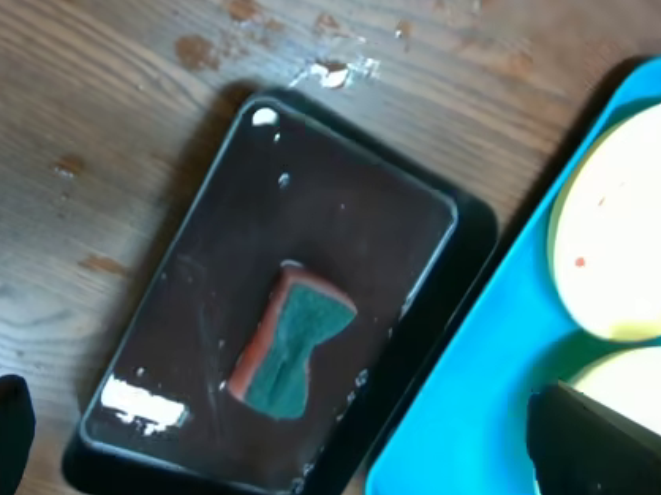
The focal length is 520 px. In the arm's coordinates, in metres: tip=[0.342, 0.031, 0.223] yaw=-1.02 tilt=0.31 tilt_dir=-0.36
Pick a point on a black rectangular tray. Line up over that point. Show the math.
Black rectangular tray: at (184, 253)
Where the gripper would land: (185, 181)
Gap right in the image ≈ -0.002 m
Gap up in the image ≈ -0.046 m
Image right, in the arm's axes = (cos(yaw), sin(yaw)) = (cos(-1.02), sin(-1.02)) = (0.523, -0.852)
Image up, in the arm's axes = (-sin(yaw), cos(yaw)) = (0.852, 0.523)
Move = gap right * image right + gap up * image up = -0.002 * (0.523, -0.852) + (-0.046) * (0.852, 0.523) = (-0.040, -0.022) m
New position = tip + move = (0.342, 0.031) + (-0.040, -0.022) = (0.302, 0.009) m
Length of the move = sqrt((-0.040)^2 + (-0.022)^2) = 0.046 m
Lined up before the move (within 0.02 m)? 0.046 >= 0.02, so no
